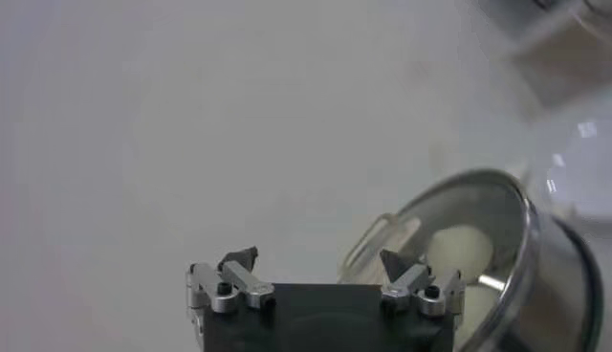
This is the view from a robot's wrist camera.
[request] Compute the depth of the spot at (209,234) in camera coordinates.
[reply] around 639 millimeters
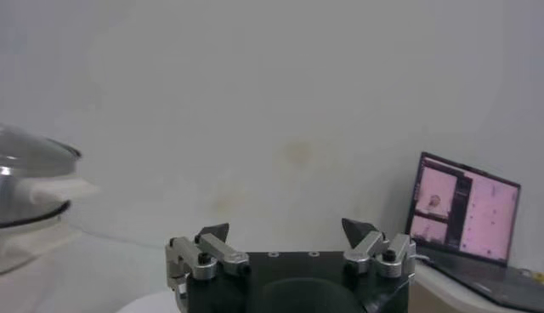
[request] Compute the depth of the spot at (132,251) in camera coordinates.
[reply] around 632 millimeters
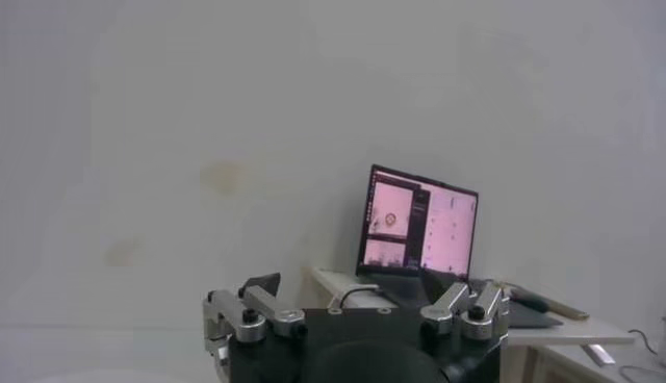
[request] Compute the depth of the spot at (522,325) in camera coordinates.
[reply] around 643 millimeters
